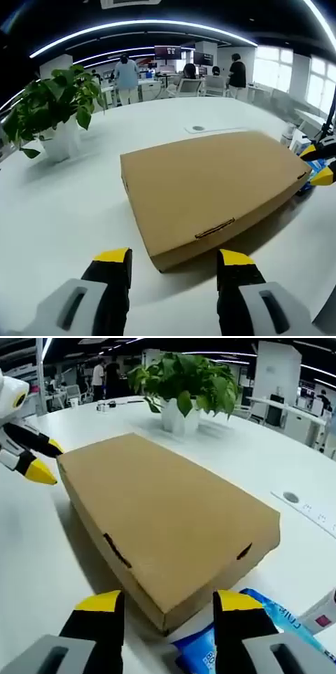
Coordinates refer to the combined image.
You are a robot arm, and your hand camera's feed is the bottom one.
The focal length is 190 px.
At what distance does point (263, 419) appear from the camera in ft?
11.87

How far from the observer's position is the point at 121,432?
0.64 metres

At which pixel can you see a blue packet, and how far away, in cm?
[203,659], 11.1 cm

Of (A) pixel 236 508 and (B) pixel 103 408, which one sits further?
(B) pixel 103 408

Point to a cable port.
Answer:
(292, 498)

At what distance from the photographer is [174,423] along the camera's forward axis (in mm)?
614

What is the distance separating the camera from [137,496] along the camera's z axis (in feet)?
0.59

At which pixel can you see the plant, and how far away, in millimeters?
(185, 384), 493 millimeters

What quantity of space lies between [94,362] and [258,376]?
207.21 inches

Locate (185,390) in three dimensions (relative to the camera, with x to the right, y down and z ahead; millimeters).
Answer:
(51, -350, 506)

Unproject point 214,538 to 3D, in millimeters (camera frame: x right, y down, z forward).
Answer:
(35, 24, 140)

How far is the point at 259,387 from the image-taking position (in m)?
4.20

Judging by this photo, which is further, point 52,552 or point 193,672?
point 52,552

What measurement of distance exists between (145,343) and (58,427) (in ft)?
21.04

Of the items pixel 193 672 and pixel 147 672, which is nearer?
pixel 193 672

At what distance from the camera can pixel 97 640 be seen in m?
0.06

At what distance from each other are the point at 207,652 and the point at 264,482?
38.6 centimetres

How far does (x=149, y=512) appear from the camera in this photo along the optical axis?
0.16m

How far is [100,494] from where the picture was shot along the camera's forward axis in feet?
0.60

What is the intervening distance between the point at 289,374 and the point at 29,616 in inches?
236.87
